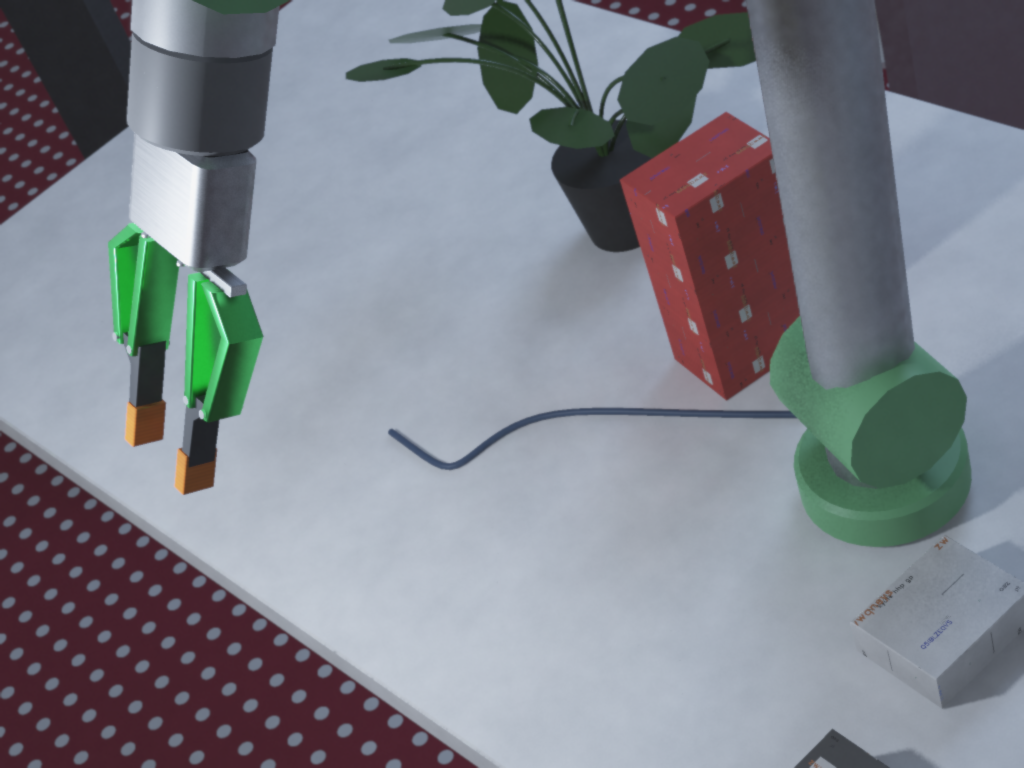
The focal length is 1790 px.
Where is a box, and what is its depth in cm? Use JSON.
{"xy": [716, 251], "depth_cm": 123.8}
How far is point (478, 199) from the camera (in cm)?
158.1
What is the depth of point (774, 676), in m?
1.137
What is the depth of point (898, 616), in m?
1.105
